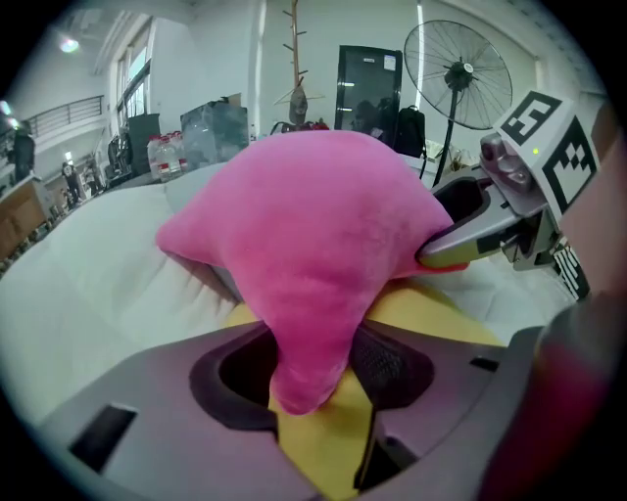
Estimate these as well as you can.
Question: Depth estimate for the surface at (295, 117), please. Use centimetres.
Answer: 91.8

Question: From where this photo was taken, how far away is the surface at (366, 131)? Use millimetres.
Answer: 815

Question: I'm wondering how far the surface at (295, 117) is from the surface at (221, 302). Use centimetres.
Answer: 128.3

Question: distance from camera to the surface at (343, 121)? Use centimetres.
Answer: 81.0

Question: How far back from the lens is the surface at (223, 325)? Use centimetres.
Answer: 15.9

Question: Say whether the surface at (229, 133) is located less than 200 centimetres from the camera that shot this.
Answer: Yep.

